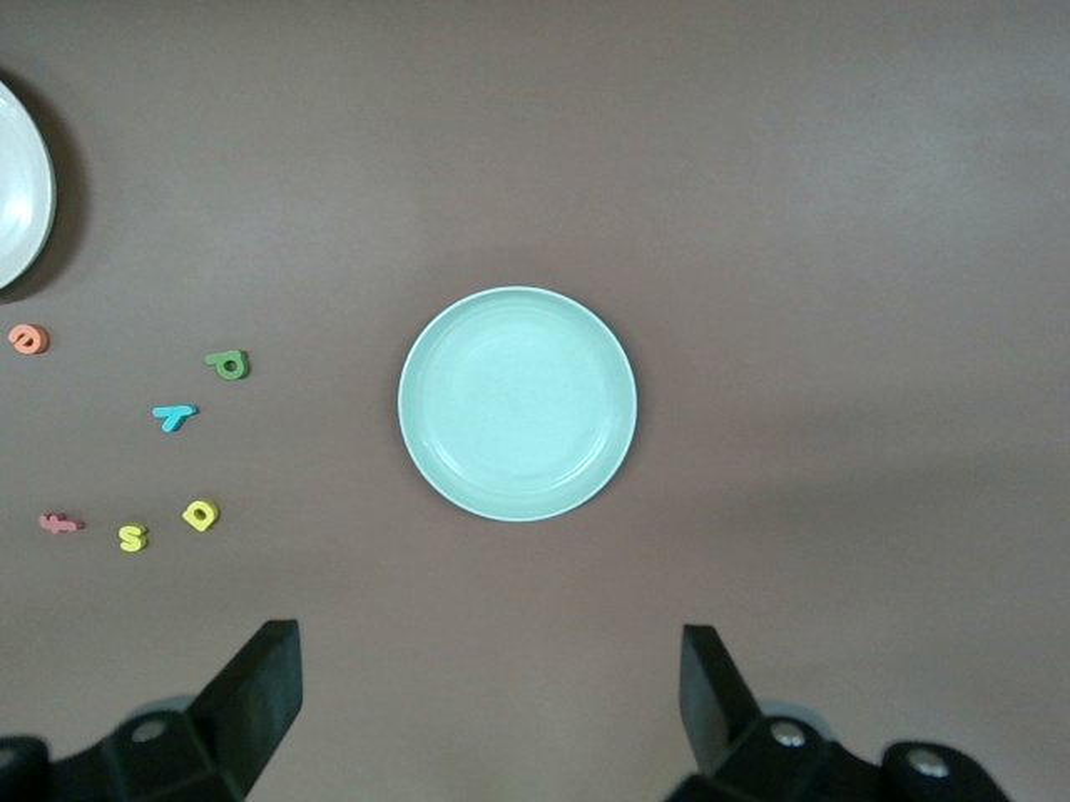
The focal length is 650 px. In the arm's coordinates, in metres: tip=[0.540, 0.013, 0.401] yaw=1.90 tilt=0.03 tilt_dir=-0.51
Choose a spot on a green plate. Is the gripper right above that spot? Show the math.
Green plate: at (515, 403)
Where the gripper would land: (533, 408)
Error right in the picture ≈ -0.015 m
Error up in the picture ≈ 0.005 m
Picture right, in the arm's axes = (cos(yaw), sin(yaw)) = (cos(1.90), sin(1.90)) = (-0.323, 0.946)
Picture up, in the arm's axes = (-sin(yaw), cos(yaw)) = (-0.946, -0.323)
Move = error right * picture right + error up * picture up = -0.015 * (-0.323, 0.946) + 0.005 * (-0.946, -0.323) = (0.000, -0.016) m
Target = tip + move = (0.540, 0.013) + (0.000, -0.016) = (0.540, -0.003) m
Distance to move = sqrt(0.000^2 + (-0.016)^2) = 0.016 m
Lined up (within 0.02 m)? 0.016 < 0.02, so yes
